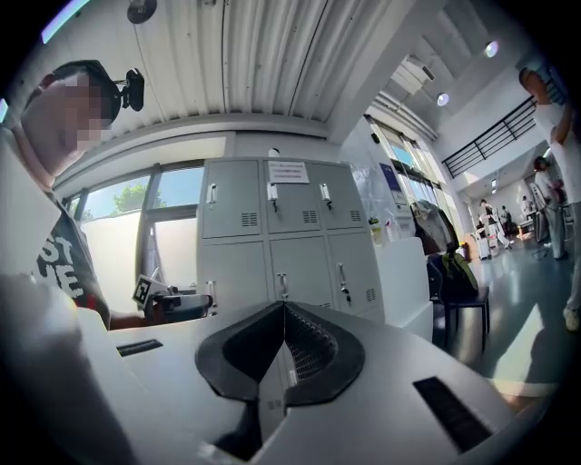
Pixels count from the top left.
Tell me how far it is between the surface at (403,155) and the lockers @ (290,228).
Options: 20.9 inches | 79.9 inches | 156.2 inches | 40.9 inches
156.2 inches

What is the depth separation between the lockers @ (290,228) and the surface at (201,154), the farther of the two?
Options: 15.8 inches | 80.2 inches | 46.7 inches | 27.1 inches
27.1 inches

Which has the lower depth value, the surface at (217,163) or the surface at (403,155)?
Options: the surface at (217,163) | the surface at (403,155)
the surface at (217,163)

